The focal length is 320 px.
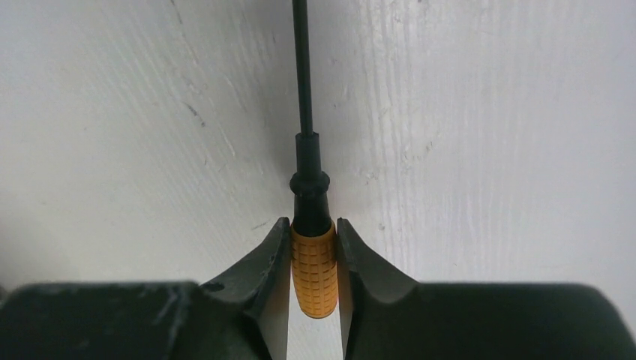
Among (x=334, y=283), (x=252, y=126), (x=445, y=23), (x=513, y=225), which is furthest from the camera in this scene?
(x=513, y=225)

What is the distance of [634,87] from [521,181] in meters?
0.057

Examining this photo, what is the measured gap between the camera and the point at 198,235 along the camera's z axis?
0.179 meters

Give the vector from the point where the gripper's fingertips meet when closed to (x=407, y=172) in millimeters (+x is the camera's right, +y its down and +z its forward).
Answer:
(45, -22, 8)

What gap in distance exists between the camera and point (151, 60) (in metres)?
0.124

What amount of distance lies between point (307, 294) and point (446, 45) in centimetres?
11.7

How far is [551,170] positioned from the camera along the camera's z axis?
6.22 inches

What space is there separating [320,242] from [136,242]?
11.8 centimetres

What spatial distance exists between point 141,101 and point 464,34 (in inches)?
5.22

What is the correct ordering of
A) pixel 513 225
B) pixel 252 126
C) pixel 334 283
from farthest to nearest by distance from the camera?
pixel 513 225 → pixel 252 126 → pixel 334 283

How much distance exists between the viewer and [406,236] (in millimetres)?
183

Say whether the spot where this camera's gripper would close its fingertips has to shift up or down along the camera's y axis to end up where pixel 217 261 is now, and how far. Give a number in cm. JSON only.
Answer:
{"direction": "down", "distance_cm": 3.1}

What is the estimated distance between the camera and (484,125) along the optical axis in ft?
0.469

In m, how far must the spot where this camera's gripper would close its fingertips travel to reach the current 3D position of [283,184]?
0.025

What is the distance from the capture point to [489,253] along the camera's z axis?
19.2cm

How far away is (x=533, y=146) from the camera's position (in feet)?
0.492

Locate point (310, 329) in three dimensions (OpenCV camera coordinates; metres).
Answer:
(-0.007, 0.109, 0.233)

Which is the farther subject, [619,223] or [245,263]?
[619,223]

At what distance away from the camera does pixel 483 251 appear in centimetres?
19.1

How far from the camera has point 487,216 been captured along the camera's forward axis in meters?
0.175

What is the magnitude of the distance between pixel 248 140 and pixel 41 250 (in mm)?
148

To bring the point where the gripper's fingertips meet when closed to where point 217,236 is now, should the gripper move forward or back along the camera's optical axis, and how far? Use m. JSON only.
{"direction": "forward", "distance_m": 0.031}

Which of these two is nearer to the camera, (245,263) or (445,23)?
(245,263)

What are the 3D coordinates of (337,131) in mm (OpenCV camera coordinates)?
(8, -22, 143)

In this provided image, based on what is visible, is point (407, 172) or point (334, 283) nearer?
point (334, 283)

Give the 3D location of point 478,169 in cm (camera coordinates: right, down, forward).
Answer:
(7.9, -0.5, 15.7)

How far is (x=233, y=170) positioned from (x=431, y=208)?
10.4 cm
